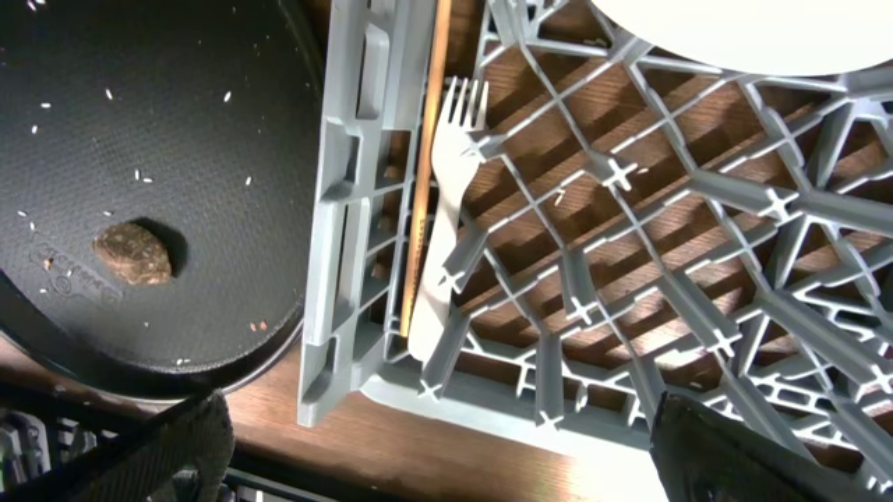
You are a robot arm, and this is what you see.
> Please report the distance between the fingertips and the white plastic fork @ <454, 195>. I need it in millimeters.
159
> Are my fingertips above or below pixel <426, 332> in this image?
below
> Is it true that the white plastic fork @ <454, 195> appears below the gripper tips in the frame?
no
